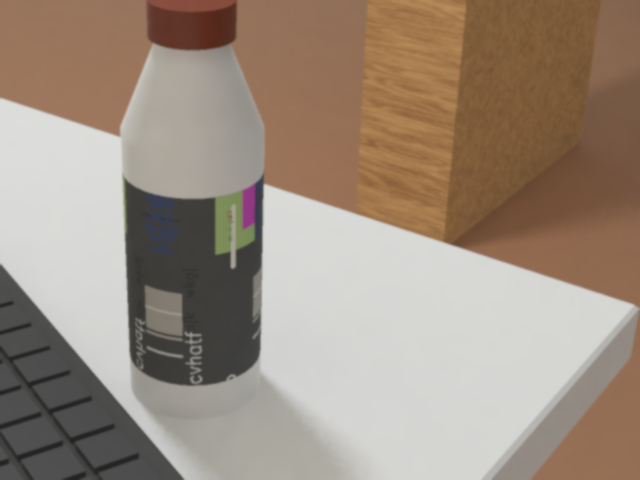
Q: The bottle at column 193, row 216: more than 0.8 m from the lens or not?
A. No
B. Yes
A: A. No
Q: Tell me how far into the scene the point at column 517, row 191 sits, measured from the camera.
A. 0.69 m
B. 4.22 m
C. 1.26 m
D. 2.31 m
A: D. 2.31 m
Q: how far apart the point at column 200, row 298 and the bottle at column 193, row 216
A. 0.02 m
B. 0.03 m
A: B. 0.03 m
Q: How far back from the lens is the point at column 339, row 87?
A. 2.75 m
B. 4.29 m
A: A. 2.75 m
Q: Compare the point at column 594, row 169 with the point at column 93, row 3: which one is closer to the camera?
A. the point at column 594, row 169
B. the point at column 93, row 3
A: A. the point at column 594, row 169
